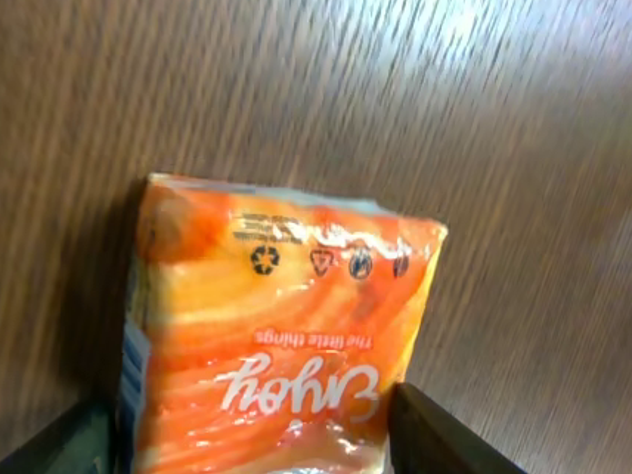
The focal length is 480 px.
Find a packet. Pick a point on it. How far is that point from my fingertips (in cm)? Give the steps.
Where the fingertips would meet: at (252, 411), depth ≈ 9.5 cm
Packet: at (282, 272), depth ≈ 7.6 cm
Ahead = object depth - fingertip depth = 7.6 - 9.5 = -1.9 cm
Right of the fingertips ≈ 0.5 cm
Down from the fingertips ≈ -2.9 cm
Straight-line distance = √(ahead² + right² + down²) = √((-1.9)² + 0.5² + (-2.9)²) = 3.5 cm
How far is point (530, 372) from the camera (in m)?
0.148
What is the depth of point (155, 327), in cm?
7.3
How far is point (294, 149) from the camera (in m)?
0.104
